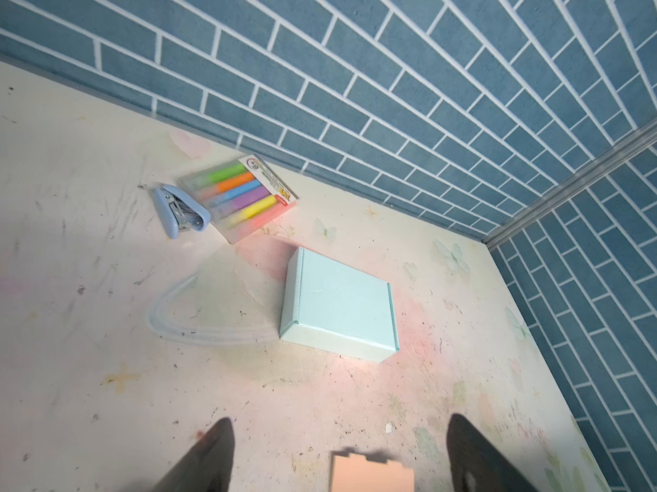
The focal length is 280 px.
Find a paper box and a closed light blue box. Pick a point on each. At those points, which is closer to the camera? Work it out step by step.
Paper box: pixel (371, 472), depth ≈ 31.0 cm
Closed light blue box: pixel (339, 310), depth ≈ 34.7 cm
Comparison: 31.0 < 34.7
Closer: paper box
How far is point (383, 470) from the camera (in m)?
0.319
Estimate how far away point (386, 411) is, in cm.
36.1
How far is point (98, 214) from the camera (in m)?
0.291
